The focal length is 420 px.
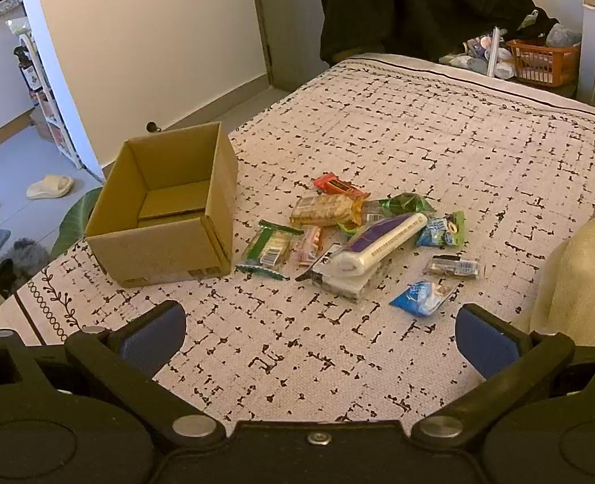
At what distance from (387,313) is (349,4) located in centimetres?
69.1

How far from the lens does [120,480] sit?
0.045 metres

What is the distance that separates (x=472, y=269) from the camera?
377 millimetres

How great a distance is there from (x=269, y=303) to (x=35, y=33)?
4.533 ft

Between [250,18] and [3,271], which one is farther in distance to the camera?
[250,18]

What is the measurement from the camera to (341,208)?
1.519 ft

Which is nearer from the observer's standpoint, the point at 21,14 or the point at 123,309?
the point at 123,309

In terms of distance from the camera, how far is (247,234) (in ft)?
1.700

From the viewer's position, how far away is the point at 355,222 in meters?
0.455

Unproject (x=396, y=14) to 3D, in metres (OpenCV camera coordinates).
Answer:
(0.196, -0.453, 0.739)

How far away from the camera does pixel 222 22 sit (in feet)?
5.014

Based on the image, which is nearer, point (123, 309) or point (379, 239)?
point (379, 239)

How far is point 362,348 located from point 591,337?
200mm

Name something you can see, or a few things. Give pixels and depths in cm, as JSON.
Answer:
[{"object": "blue sachet", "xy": [421, 297], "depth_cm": 36.3}, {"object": "biscuit pack", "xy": [322, 210], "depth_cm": 47.9}, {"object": "white tube-shaped pack", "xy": [378, 243], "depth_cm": 37.7}, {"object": "green wafer pack", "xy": [268, 247], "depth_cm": 46.8}, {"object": "open cardboard box", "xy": [167, 207], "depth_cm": 56.8}]

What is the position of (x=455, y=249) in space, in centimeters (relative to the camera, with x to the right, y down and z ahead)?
(16.6, 0.9, 42.4)

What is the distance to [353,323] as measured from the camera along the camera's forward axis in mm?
388

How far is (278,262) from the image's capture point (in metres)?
0.463

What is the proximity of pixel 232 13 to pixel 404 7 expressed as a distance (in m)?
1.069
